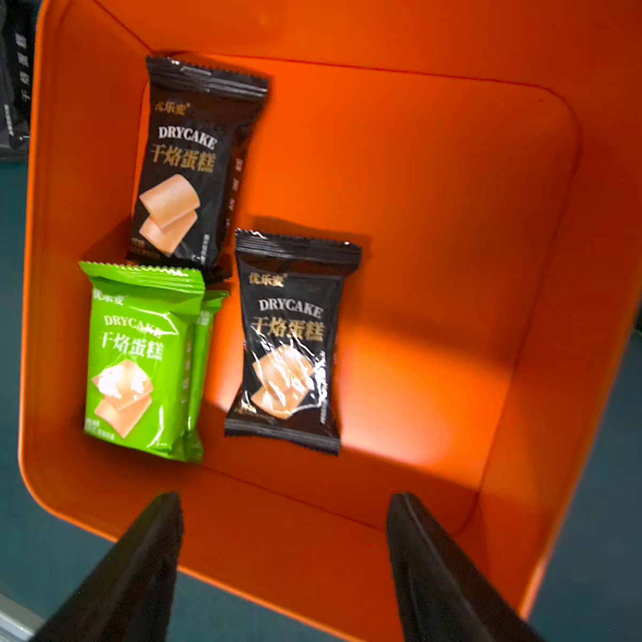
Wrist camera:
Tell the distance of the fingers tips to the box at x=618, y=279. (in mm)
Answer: about 112 mm
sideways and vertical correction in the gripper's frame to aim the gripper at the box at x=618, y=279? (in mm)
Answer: 95 mm right; 53 mm up
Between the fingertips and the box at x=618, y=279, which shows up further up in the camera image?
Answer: the box at x=618, y=279
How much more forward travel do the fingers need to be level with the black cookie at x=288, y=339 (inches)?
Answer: about 2.9 in
